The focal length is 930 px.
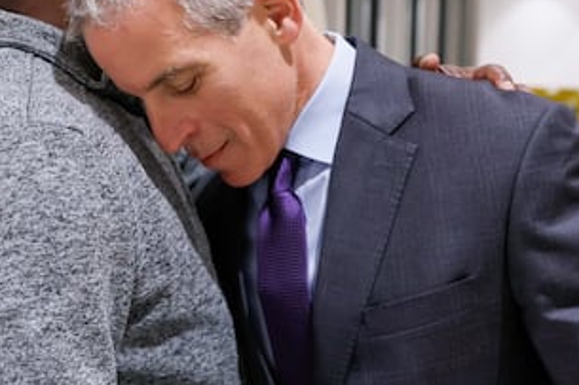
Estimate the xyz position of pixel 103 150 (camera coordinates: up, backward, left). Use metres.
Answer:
(0.04, -0.99, 0.20)

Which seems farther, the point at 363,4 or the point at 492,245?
the point at 363,4

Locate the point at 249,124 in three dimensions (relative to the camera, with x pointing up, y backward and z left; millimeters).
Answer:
(81, -1095, 47)

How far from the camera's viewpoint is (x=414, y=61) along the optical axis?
147 cm

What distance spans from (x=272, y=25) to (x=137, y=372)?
0.43 m

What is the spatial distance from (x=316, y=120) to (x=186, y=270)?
10.2 inches

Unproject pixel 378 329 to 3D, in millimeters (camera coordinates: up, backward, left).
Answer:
(-164, -1144, -106)

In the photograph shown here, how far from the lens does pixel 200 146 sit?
1.11 metres

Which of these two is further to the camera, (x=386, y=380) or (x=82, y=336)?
(x=386, y=380)

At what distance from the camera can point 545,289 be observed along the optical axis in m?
1.10

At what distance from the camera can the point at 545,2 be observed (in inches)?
679

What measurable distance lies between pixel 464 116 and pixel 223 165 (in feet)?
0.99

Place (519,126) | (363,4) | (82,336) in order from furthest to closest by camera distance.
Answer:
1. (363,4)
2. (519,126)
3. (82,336)

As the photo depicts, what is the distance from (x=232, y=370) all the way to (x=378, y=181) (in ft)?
0.99

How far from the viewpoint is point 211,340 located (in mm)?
1135

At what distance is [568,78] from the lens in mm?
17394

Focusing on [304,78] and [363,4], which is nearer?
[304,78]

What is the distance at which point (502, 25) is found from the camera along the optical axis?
17.4 m

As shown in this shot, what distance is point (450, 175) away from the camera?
114cm

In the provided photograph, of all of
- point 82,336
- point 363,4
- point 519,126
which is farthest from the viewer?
point 363,4

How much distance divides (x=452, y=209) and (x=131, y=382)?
430 millimetres

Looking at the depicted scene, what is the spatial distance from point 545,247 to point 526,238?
0.07 ft

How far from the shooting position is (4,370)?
0.87 meters
